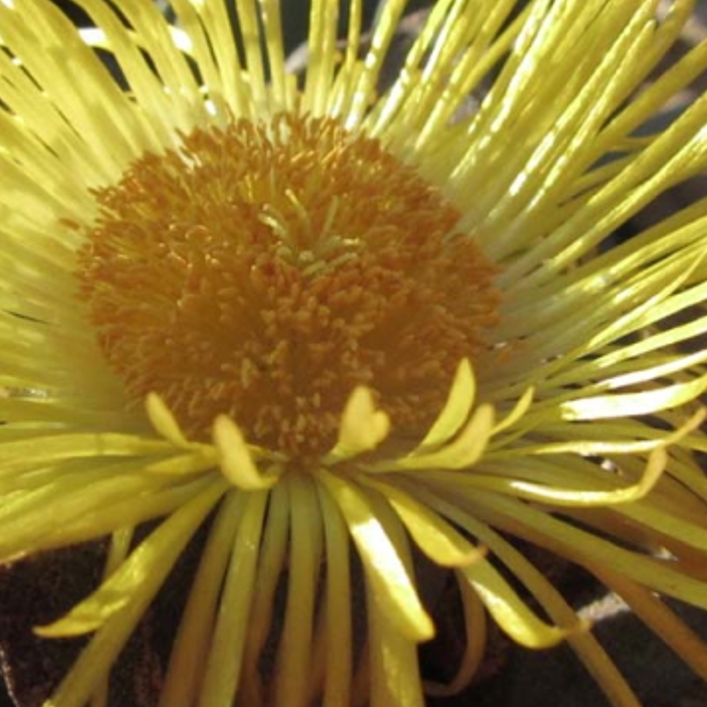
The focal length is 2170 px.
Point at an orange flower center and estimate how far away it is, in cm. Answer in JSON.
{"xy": [285, 281], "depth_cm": 12.6}
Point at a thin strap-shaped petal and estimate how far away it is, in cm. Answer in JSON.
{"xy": [293, 674], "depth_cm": 11.0}
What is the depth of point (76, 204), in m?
0.13
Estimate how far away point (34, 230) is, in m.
0.13
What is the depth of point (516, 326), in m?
0.13
